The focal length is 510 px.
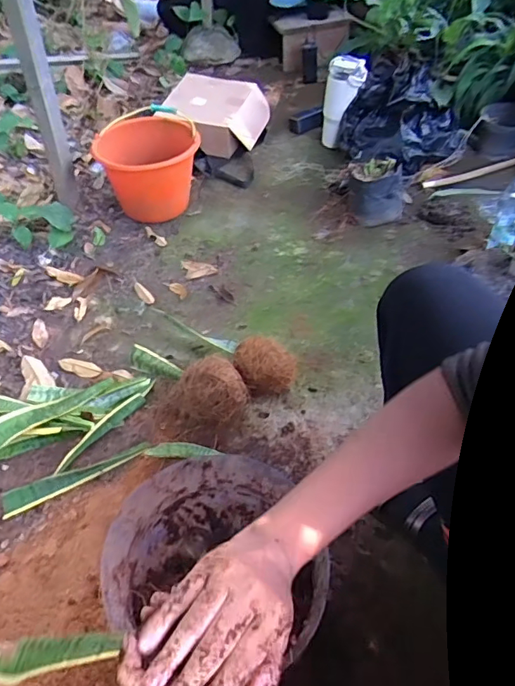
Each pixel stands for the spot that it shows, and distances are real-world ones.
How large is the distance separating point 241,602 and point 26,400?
0.79m

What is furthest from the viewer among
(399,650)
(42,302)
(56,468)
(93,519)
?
(42,302)

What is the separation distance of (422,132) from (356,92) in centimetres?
20.6

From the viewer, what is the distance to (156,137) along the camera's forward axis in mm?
1298

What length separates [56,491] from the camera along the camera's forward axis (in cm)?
85.0

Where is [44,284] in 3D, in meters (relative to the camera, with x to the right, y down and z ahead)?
(-0.500, -0.137, 1.164)

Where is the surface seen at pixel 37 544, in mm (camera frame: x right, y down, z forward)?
(-352, 323, 795)

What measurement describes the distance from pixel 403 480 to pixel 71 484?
2.033ft

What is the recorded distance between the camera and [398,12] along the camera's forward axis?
4.487 feet

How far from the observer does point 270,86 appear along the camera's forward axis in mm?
1822

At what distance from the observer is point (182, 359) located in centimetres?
103.3

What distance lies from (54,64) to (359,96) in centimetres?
103.1

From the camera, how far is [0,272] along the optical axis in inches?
45.48

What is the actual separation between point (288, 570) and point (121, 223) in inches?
44.91

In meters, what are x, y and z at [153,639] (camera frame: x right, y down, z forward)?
(-0.068, 0.193, 0.327)

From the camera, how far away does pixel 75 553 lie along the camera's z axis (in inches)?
29.82

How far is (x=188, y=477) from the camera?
647 millimetres

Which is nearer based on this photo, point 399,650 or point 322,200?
point 399,650

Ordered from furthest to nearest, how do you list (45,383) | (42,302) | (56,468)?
(42,302) → (45,383) → (56,468)

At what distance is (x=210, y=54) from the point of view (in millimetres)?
1870

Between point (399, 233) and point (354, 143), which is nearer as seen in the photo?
point (399, 233)

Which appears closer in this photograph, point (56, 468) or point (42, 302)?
point (56, 468)

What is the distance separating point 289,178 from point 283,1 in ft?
2.63
